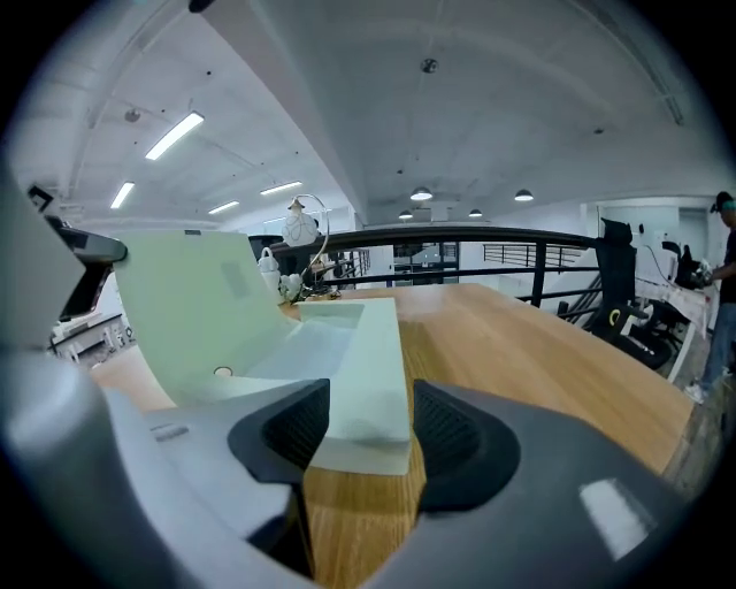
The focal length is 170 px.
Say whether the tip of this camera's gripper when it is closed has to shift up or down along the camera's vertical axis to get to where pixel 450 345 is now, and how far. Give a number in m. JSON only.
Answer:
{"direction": "down", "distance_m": 0.037}

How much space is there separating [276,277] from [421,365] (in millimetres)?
582

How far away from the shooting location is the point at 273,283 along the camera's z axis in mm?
598

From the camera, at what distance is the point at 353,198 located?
3539mm

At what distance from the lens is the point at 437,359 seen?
0.827ft

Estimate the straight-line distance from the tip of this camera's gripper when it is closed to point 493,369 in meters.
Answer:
0.216

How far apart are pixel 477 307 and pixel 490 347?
0.217m

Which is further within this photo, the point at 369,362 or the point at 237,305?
the point at 237,305

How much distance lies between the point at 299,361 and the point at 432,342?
0.758 feet

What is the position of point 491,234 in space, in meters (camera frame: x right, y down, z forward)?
(0.638, -0.312, 0.760)

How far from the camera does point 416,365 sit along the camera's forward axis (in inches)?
9.68

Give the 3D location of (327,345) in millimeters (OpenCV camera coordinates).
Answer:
(-71, 90, 293)

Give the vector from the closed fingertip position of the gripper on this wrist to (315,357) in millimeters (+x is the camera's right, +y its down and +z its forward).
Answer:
(-75, 45, 152)

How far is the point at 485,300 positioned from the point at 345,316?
0.435 metres

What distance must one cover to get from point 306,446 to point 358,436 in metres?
0.039

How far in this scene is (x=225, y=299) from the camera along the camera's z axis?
0.856ft

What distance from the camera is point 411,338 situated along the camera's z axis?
326 millimetres

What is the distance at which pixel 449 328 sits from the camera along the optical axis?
0.347 metres

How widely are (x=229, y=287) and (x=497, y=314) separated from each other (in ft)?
1.972

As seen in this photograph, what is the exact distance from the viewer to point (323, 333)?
350 mm

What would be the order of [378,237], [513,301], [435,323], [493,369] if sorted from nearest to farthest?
[493,369] → [435,323] → [513,301] → [378,237]

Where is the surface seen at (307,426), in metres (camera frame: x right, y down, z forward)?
(-0.032, 0.071, 0.078)

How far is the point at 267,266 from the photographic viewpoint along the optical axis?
58.3 cm

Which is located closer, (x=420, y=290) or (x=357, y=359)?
(x=357, y=359)

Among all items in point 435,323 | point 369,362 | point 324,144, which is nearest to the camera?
point 369,362

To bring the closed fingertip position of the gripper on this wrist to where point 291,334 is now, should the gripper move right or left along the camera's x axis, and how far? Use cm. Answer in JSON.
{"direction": "left", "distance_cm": 16.0}

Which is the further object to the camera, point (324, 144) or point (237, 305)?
point (324, 144)
